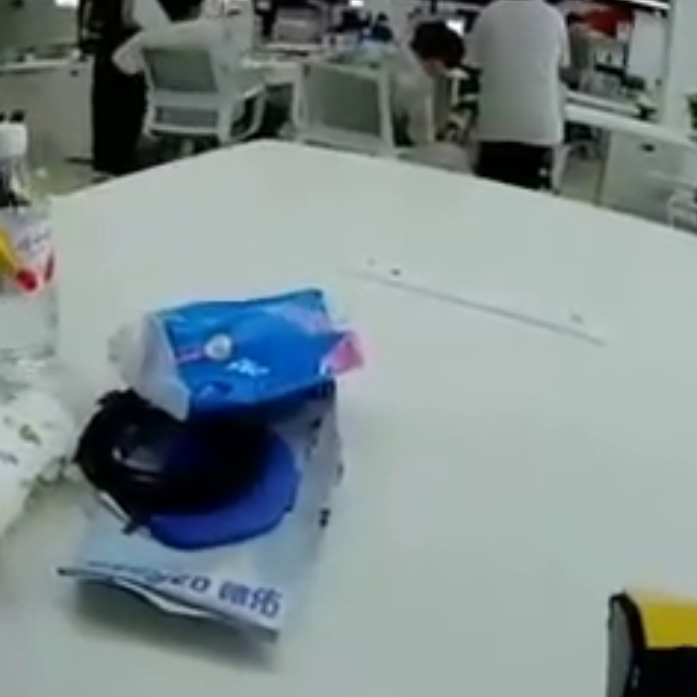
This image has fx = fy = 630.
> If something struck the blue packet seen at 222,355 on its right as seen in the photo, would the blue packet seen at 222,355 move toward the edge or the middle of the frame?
the edge
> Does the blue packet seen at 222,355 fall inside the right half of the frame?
no
